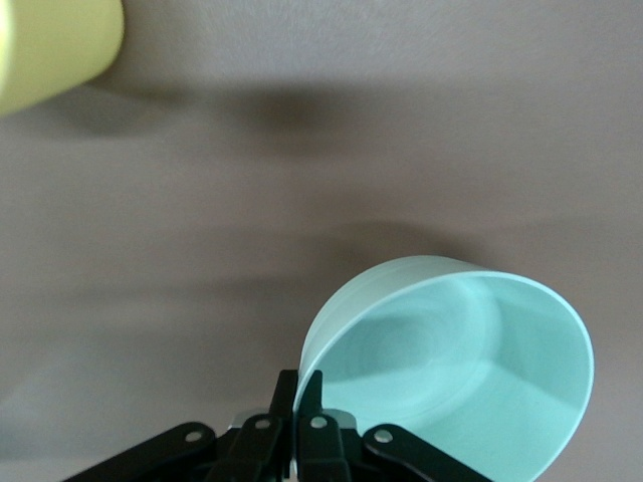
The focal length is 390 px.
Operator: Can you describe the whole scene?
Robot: A black two-finger gripper at the bottom edge is pinching the wall of an empty, pale aqua cup. A rounded yellow object is cut off at the top left. The background is a plain greyish surface with soft shadows.
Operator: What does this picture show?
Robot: A black gripper has the rim of a pale aqua cup between its fingers, with part of a yellow object in the top left corner.
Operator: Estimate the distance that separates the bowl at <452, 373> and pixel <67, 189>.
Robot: 20.8 cm
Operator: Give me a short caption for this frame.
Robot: Gripper holding a light aqua cup
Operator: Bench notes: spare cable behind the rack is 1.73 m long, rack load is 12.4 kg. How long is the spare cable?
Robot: The spare cable is 1.73 m long.
